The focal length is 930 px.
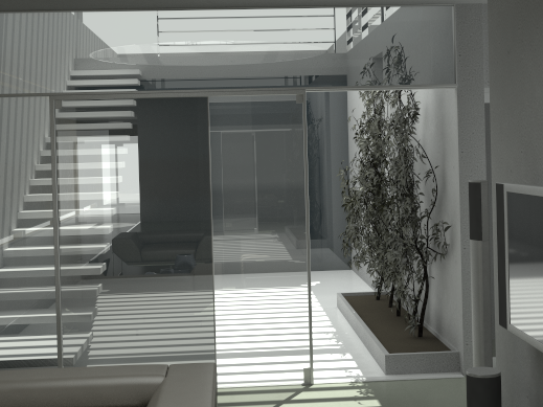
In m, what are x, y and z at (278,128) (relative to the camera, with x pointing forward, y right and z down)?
(6.57, 0.05, -0.54)

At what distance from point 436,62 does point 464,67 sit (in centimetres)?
20

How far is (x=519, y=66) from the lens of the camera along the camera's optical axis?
5.21 meters

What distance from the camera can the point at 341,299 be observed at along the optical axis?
9.46 meters

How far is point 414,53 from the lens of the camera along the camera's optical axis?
663cm

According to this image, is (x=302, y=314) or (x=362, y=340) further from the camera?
(x=362, y=340)

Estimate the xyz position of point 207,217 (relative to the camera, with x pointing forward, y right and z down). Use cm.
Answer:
(658, -45, 9)

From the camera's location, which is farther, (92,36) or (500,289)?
(92,36)

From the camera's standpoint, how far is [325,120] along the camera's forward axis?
12747 mm

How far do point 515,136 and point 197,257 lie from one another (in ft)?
7.98

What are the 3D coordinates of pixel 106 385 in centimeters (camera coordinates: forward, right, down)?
(463, -81, 89)

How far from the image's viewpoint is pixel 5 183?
21.5 ft

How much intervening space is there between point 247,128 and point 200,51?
0.64m

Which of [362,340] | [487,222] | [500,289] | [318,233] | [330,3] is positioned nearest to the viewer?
[500,289]

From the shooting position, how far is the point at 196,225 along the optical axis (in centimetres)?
658

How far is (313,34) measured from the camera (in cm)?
659

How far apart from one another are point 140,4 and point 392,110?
143 inches

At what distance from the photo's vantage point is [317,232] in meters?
12.8

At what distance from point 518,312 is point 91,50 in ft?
11.5

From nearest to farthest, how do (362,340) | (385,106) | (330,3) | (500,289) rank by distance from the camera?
1. (500,289)
2. (330,3)
3. (362,340)
4. (385,106)

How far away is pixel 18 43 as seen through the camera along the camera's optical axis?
21.3ft

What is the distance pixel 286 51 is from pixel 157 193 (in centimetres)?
136

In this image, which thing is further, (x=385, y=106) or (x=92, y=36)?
(x=385, y=106)
